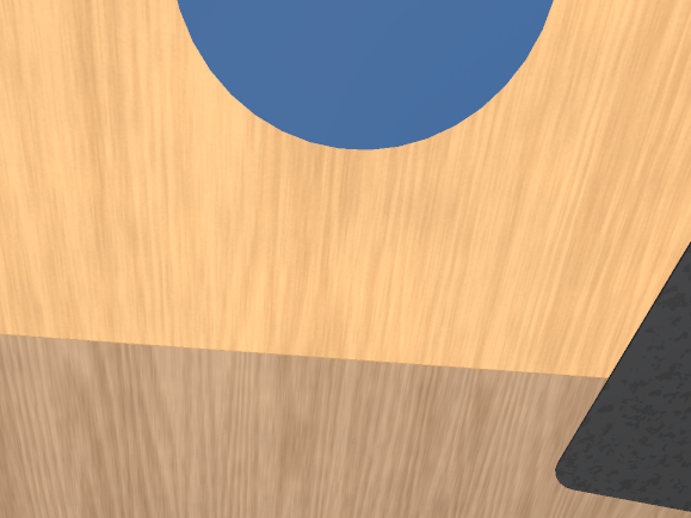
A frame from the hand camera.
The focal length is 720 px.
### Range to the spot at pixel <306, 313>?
about 21.2 centimeters

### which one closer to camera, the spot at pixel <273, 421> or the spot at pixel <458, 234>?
the spot at pixel <458, 234>

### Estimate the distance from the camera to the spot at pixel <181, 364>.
about 100.0 centimeters

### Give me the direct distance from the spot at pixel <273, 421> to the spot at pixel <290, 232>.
about 89.9 centimeters

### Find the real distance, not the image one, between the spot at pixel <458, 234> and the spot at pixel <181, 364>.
about 85.6 centimeters

